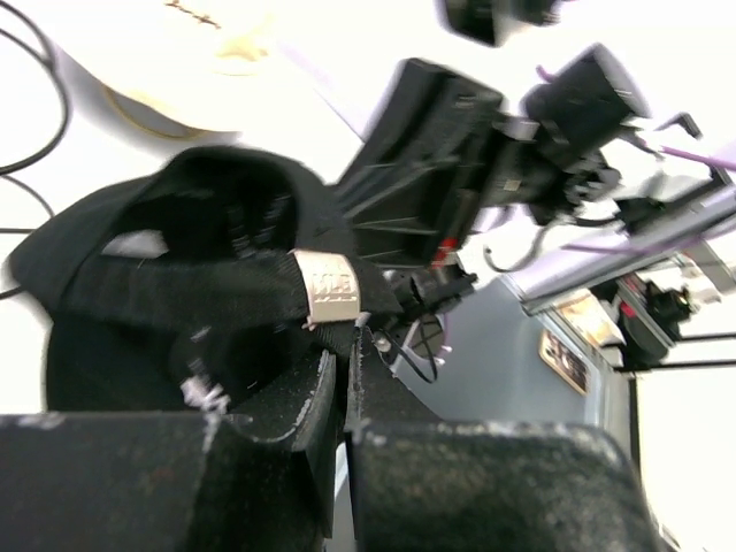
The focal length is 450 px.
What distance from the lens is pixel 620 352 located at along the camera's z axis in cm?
170.9

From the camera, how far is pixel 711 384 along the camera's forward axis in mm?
2183

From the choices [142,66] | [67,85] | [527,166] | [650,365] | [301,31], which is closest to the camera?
[527,166]

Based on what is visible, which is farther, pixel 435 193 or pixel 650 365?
pixel 650 365

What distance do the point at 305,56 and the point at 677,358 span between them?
1.812 metres

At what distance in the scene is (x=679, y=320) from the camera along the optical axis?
4.579 ft

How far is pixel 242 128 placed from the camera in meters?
0.512

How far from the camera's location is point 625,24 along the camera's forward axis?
0.610 meters

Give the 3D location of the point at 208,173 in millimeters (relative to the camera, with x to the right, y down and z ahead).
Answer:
(-54, -37, 154)

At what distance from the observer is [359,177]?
0.228 m

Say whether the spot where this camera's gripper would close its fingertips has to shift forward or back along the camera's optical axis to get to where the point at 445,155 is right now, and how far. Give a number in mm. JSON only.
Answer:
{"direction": "forward", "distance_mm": 70}

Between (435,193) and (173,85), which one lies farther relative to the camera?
(173,85)

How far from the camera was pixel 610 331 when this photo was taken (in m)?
1.035

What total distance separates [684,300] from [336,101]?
48.42 inches

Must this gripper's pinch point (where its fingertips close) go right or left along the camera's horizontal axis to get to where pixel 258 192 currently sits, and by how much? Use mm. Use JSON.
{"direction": "left", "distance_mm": 33}

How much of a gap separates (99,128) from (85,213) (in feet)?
1.585

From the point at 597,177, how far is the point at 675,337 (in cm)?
137.3

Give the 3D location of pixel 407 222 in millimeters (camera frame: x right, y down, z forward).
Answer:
(22, -31, 241)

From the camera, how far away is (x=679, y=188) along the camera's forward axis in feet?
1.510

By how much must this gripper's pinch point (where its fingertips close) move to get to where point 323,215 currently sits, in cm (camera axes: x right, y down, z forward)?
(-0.9, -3.9, 0.0)

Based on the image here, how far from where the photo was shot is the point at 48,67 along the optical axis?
0.523m

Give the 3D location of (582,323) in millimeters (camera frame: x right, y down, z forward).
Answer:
(489, 96, 1013)

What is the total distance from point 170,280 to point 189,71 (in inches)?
16.93

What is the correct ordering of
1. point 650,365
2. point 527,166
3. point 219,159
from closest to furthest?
point 219,159, point 527,166, point 650,365

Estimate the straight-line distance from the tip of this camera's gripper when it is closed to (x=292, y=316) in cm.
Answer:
4.1

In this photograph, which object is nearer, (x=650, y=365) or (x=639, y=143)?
(x=639, y=143)

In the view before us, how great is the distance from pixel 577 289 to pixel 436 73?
2.430 ft
